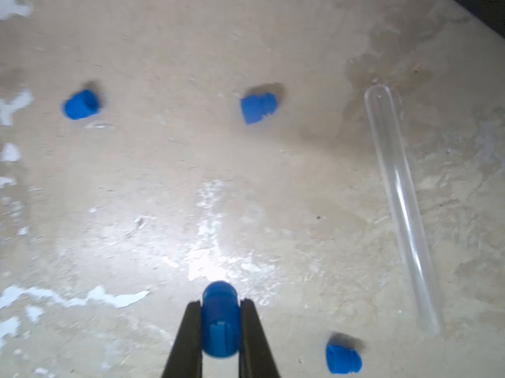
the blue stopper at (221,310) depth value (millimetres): 88
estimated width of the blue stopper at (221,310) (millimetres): 13
